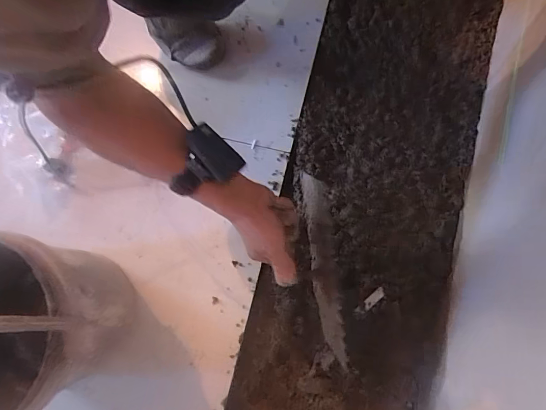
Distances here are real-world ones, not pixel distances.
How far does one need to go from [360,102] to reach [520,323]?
0.412 metres

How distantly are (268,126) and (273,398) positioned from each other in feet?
1.448

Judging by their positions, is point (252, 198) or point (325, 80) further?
point (325, 80)

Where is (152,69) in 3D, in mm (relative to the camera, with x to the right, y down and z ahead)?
(-206, -233, 663)

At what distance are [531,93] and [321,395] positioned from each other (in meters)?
0.516

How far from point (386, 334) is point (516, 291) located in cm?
28.6

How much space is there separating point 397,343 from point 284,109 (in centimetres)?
43.0

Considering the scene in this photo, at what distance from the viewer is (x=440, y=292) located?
1.921 feet

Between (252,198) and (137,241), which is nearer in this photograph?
(252,198)

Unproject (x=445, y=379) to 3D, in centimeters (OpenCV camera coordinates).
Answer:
(22.6, 22.6, 49.3)

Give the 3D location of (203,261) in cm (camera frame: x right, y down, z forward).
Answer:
(-11.2, 9.2, 63.6)

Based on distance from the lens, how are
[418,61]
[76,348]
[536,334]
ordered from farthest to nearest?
1. [418,61]
2. [76,348]
3. [536,334]

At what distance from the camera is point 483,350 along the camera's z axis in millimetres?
402

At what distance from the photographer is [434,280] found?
0.586m

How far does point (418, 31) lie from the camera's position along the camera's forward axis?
2.092ft

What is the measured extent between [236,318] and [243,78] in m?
0.409

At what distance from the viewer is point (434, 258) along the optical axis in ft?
1.917

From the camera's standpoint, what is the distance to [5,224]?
68.6 centimetres

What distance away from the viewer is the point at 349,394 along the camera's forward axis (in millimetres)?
608

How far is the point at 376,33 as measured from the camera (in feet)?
2.134

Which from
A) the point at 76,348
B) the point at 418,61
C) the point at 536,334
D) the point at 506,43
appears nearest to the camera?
the point at 536,334

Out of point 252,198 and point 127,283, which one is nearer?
point 252,198

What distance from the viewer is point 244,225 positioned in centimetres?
47.9
